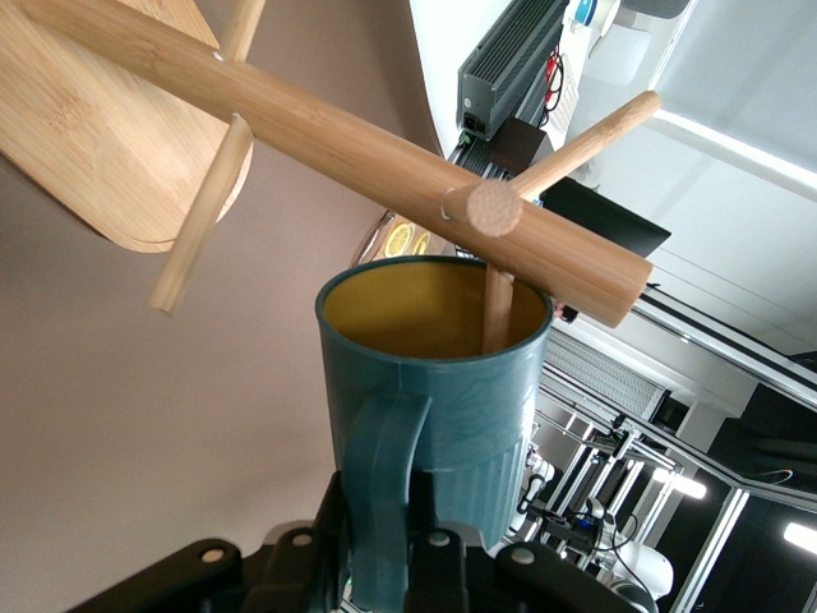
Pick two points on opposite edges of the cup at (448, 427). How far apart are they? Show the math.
Physical size ≈ 6.6 cm
Edge pixels: (334, 442), (533, 417)
Apparent size = sqrt((533 - 334)^2 + (442 - 417)^2) = 201 px
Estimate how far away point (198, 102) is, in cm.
19.4
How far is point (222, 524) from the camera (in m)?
0.784
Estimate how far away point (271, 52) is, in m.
0.364
